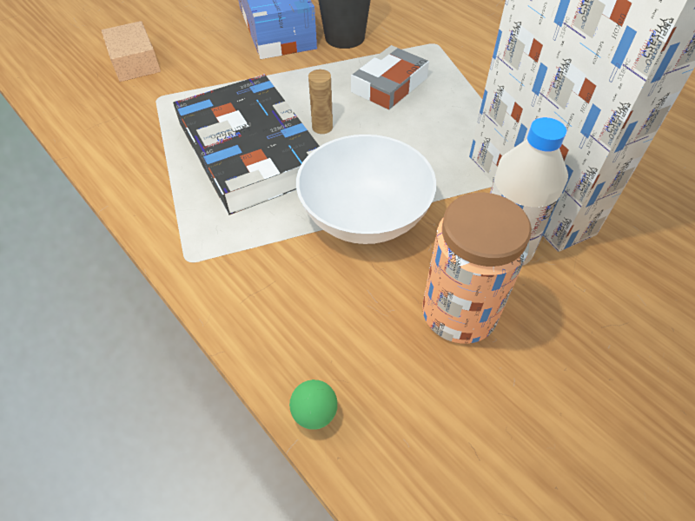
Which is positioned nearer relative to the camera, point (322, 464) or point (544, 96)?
point (322, 464)

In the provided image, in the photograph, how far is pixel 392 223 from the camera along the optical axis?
1.940 feet

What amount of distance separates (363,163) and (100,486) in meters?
0.865

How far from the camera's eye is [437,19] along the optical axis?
86.8cm

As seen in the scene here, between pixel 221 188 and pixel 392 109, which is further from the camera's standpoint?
pixel 392 109

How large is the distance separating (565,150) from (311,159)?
265 millimetres

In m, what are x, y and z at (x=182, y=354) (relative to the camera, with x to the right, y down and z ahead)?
(-0.383, 0.218, 1.209)

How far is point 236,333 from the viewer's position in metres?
0.514

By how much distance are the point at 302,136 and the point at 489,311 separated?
321 millimetres

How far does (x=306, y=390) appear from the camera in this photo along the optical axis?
1.429 feet

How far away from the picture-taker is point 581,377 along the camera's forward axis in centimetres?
48.4

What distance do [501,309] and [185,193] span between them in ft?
1.281

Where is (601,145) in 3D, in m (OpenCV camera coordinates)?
(0.225, -0.102, 0.462)

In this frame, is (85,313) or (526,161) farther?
(85,313)

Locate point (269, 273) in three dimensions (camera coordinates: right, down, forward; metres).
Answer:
(-0.083, 0.014, 0.557)

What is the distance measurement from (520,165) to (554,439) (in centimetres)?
24.1

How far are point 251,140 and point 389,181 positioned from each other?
17.5 centimetres

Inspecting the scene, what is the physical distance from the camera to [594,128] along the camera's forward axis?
0.462 meters

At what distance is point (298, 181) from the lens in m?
0.561

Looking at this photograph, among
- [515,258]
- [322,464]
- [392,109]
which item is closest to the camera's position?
[515,258]

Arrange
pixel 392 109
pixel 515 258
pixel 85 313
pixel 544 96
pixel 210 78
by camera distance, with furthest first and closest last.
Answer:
pixel 85 313 → pixel 210 78 → pixel 392 109 → pixel 544 96 → pixel 515 258

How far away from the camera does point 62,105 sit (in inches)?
28.95

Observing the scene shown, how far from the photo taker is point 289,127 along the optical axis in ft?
2.126
